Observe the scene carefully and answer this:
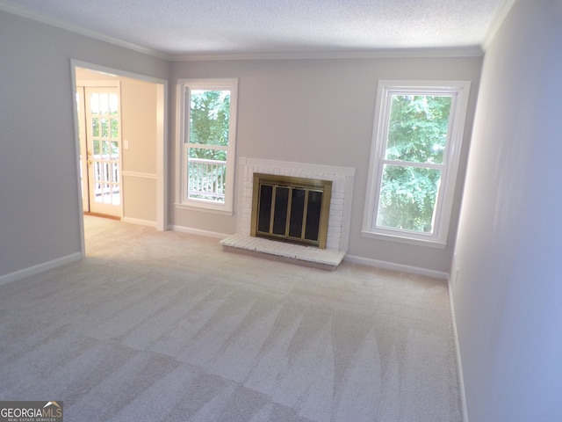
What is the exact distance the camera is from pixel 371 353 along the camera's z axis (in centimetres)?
244

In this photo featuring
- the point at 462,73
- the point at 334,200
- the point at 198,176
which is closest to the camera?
the point at 462,73

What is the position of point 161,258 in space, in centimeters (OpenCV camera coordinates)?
(-138, 55, 404)

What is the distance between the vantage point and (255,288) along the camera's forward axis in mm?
3389

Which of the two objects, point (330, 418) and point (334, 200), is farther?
point (334, 200)

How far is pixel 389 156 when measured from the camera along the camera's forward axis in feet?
13.2

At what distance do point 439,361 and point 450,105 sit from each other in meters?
2.60

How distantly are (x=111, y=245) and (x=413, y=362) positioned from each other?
3668 mm

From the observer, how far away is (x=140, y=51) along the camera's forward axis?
4.27 m

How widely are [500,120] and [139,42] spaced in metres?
3.78

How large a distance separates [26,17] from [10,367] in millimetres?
2871

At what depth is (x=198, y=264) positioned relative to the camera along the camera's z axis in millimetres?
3941

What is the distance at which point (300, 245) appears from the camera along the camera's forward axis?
4.41m

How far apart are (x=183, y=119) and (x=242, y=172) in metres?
1.17

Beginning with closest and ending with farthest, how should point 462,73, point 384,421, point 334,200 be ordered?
point 384,421 < point 462,73 < point 334,200

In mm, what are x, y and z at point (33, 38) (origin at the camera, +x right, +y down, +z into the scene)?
(-2218, -1548, 3150)

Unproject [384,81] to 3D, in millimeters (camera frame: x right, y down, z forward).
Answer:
(1124, -1411, 3824)

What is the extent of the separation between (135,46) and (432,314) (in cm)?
432

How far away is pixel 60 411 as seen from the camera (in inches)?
70.6

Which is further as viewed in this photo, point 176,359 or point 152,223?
point 152,223

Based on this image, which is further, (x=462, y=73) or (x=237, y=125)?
(x=237, y=125)

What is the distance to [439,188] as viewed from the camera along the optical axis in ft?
12.7

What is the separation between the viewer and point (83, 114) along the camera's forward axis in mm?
5566
